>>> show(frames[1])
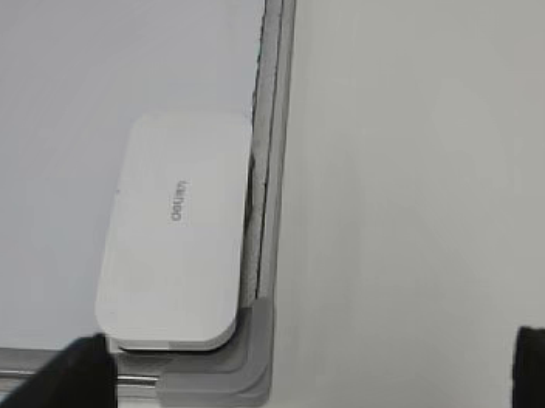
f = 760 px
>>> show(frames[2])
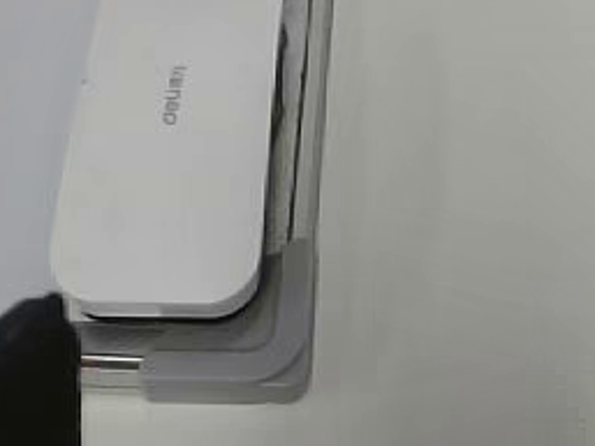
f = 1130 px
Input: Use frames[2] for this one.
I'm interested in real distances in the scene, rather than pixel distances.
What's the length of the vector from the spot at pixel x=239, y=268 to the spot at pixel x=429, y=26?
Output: About 13.4 cm.
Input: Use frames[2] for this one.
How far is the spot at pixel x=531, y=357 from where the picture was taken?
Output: About 34.4 cm.
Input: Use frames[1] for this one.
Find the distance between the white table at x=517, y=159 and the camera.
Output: About 40.8 cm.
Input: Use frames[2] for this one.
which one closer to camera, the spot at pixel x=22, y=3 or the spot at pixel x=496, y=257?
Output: The spot at pixel x=496, y=257.
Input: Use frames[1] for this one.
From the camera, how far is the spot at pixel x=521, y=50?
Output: About 45.9 cm.
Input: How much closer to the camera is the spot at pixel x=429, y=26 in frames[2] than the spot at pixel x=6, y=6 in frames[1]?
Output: 7.6 cm.
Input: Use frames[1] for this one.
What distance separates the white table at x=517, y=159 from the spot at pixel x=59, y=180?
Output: About 24.4 cm.
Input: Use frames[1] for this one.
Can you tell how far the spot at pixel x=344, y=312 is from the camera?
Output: About 35.7 cm.
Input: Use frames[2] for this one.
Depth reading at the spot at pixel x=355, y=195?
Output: About 37.5 cm.
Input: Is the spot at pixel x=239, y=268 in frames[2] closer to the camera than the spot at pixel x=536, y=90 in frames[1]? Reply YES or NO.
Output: YES.
